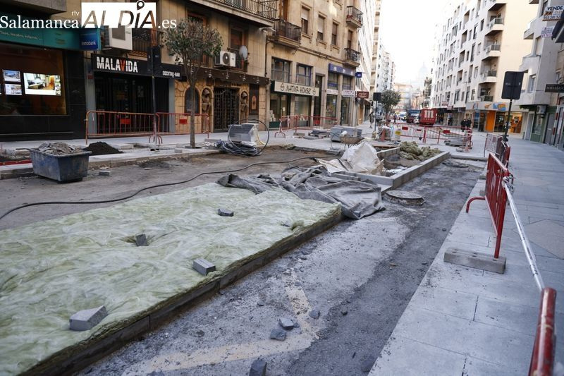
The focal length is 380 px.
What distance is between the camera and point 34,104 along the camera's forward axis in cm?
1397

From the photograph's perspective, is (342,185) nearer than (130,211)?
No

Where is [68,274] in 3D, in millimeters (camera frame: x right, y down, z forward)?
(-1875, 760, 3336)

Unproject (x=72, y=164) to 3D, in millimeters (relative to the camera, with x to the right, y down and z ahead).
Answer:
(-4326, -480, 7852)

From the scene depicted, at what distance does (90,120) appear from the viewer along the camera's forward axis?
15.4 m

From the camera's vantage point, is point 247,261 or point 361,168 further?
point 361,168

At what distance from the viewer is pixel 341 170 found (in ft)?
29.8

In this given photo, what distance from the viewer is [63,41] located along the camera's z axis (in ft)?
46.3

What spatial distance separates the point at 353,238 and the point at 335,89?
31.6 metres

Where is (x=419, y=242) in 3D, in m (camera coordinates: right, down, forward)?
(1.98, 0.78, 5.48)

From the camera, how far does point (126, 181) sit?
841 cm

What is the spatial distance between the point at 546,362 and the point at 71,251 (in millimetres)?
3999

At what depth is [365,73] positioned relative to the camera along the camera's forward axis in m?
62.5

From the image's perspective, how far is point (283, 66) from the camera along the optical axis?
2803cm

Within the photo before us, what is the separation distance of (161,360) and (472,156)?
52.8 ft

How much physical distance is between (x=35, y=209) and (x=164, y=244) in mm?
3101

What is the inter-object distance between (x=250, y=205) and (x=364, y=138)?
1328cm

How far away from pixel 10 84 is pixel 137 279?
13651 millimetres

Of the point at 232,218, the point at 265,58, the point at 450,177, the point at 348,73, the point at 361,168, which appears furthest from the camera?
the point at 348,73

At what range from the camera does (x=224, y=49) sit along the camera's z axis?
21922 millimetres

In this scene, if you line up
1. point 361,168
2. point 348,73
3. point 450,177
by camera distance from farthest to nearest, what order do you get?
point 348,73 → point 450,177 → point 361,168

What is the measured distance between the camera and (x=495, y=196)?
5.24 m
